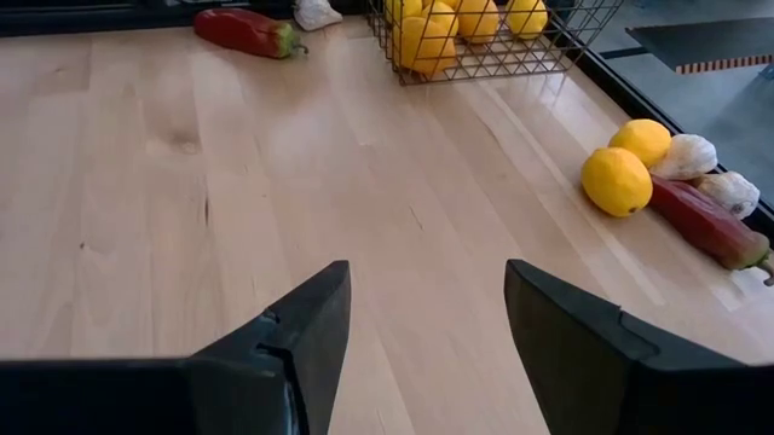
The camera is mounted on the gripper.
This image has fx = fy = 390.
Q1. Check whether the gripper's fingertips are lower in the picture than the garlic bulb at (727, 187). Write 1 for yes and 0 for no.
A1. 1.

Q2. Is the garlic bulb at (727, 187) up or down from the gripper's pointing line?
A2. In the end effector's frame, the vertical direction toward the garlic bulb at (727, 187) is down.

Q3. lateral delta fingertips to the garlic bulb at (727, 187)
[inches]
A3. About 11.9 in right, I think.

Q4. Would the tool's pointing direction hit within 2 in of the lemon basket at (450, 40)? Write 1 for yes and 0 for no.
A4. 0

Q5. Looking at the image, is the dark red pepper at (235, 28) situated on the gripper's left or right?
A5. I'd say left.

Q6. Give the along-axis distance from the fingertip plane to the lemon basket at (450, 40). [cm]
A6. 36.7 cm more.

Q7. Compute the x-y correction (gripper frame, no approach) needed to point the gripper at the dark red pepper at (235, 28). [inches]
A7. It's 7.1 in left and 3.9 in up.

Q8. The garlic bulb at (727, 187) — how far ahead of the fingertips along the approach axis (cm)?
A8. 24.8 cm in the pointing direction.

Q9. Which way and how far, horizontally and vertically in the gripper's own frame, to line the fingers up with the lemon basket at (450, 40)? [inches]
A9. The gripper should go 2.3 in right and 3.4 in up.

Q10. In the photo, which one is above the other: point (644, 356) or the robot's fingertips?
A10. In the photo, the robot's fingertips are above point (644, 356).

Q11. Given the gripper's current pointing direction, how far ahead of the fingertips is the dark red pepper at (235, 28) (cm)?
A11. Approx. 38.3 cm.

